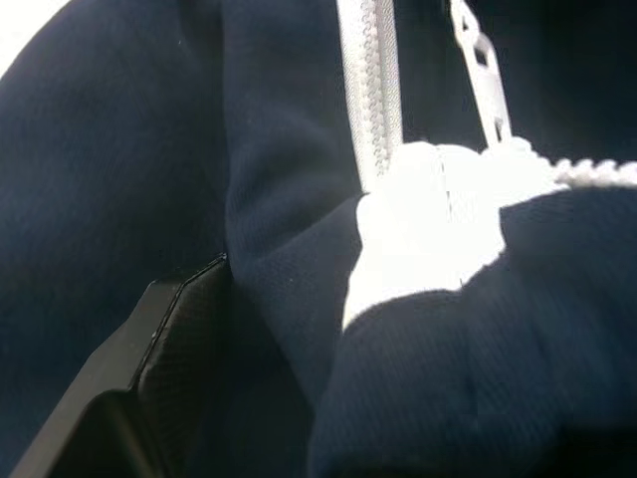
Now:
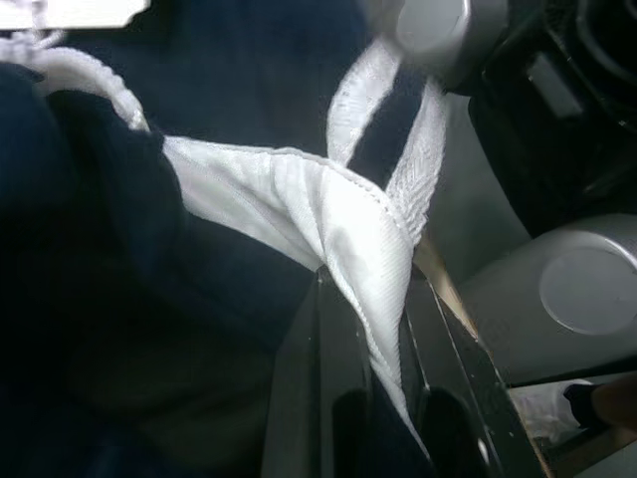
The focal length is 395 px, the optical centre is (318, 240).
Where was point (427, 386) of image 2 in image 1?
on the gripper
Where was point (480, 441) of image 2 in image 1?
on the gripper
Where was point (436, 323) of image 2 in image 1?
on the gripper
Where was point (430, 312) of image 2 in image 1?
on the gripper
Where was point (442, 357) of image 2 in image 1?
on the gripper
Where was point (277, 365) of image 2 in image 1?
on the gripper
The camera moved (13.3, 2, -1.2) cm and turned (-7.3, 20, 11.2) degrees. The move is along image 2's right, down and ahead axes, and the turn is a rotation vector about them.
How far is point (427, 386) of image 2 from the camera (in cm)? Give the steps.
Same point in image 1: it moves with the camera, so can't triangulate
Depth ~ 6.3 cm
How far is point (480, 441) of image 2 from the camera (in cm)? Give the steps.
Same point in image 1: it moves with the camera, so can't triangulate
Depth ~ 5.7 cm
